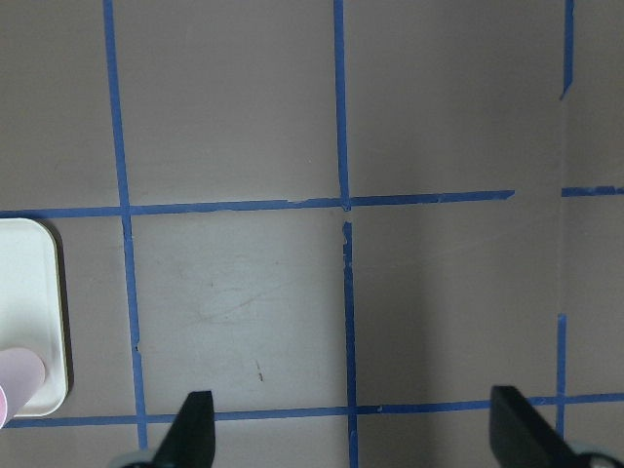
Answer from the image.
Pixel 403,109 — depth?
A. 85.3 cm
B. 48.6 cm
B
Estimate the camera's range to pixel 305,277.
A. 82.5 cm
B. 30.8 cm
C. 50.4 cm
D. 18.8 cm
C
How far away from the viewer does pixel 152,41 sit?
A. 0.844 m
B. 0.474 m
B
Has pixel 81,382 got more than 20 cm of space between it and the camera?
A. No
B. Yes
B
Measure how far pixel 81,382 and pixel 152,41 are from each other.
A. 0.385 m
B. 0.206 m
A
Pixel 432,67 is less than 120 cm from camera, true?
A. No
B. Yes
B
